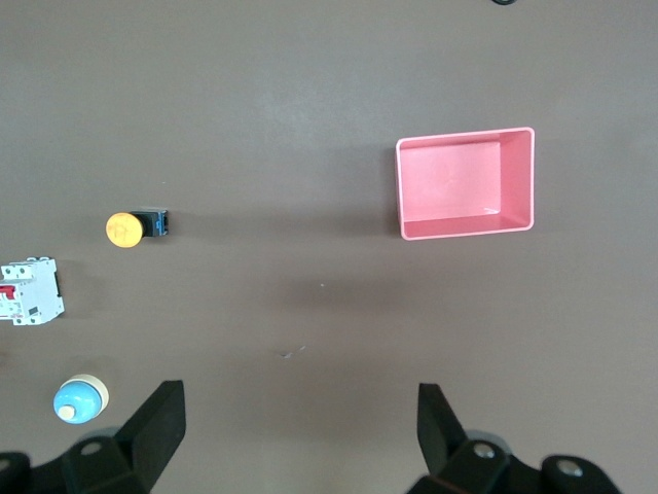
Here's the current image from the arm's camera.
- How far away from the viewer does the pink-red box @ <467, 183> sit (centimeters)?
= 48.9
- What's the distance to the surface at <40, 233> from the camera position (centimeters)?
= 51.1
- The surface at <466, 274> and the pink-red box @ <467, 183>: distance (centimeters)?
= 11.7
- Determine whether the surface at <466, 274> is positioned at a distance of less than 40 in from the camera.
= Yes
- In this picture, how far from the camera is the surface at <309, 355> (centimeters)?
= 54.2
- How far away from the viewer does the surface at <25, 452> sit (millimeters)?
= 579
